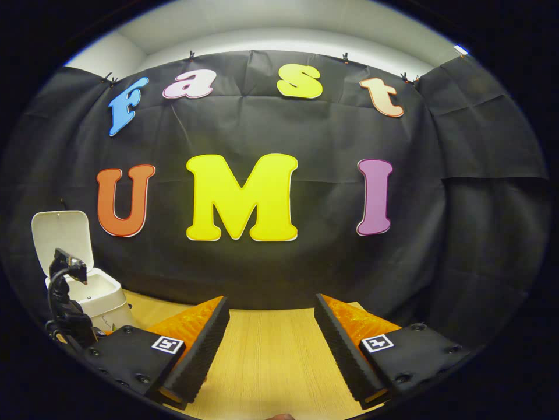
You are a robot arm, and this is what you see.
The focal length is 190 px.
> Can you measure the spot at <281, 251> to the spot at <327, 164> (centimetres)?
~40.6 centimetres
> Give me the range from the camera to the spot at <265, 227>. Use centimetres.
~64.5 centimetres
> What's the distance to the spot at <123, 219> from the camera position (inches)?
~22.6 inches
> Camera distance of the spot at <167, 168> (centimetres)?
~60.1 centimetres
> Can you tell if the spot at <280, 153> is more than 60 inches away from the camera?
no
